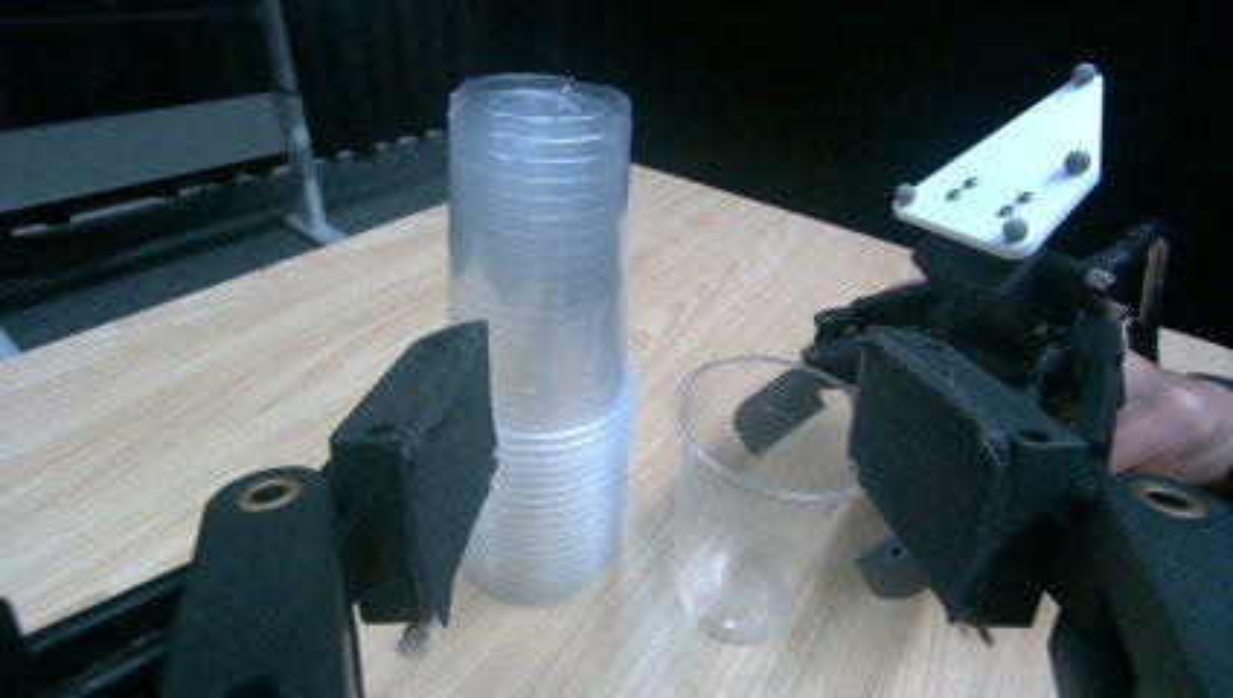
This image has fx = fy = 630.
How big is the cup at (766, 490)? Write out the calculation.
Actual span ≈ 10.5 cm
Opposite edges: (763, 638), (769, 359)
Span in pixels = √((769 - 763)² + (638 - 359)²) = 279 px
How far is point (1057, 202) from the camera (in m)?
0.201
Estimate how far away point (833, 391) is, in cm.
23.7
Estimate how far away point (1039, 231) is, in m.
0.198
